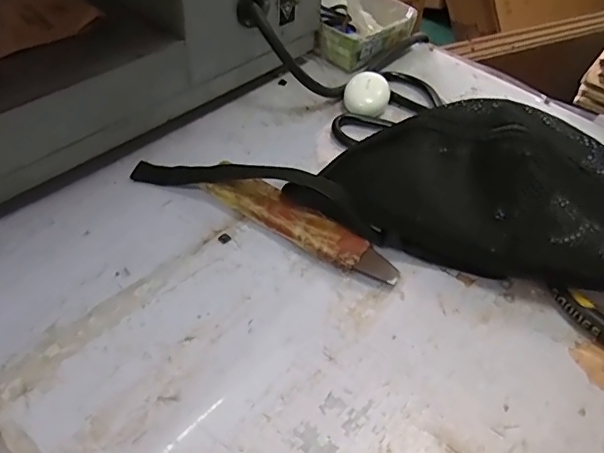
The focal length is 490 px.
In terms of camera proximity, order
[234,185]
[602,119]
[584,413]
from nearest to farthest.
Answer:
1. [584,413]
2. [234,185]
3. [602,119]

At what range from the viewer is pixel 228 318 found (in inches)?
13.91

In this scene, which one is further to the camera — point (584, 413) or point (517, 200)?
point (517, 200)

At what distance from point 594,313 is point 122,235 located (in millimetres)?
361

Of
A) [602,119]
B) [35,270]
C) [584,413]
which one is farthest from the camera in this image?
[602,119]

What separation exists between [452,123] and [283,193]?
147mm

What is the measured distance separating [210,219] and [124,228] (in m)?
0.070

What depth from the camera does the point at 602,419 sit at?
317mm

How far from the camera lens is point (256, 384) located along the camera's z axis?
32.3cm

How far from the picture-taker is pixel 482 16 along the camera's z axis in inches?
82.99

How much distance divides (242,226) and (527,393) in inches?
9.55

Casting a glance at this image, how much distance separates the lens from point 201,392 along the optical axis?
1.045 feet

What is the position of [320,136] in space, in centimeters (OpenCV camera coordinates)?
(1.9, -9.1, 50.2)

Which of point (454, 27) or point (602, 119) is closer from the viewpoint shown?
point (602, 119)

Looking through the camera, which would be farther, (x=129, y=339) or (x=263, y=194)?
(x=263, y=194)

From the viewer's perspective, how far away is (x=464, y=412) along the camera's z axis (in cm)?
31.6

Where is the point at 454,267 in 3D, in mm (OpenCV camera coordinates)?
(119, 32, 386)

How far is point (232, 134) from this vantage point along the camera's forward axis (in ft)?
1.623

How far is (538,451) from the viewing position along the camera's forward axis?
0.983ft

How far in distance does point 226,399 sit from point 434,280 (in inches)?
7.11

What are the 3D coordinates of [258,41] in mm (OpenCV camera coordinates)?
(-43, -184, 492)

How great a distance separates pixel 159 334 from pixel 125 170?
174mm

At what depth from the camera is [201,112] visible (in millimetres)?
513
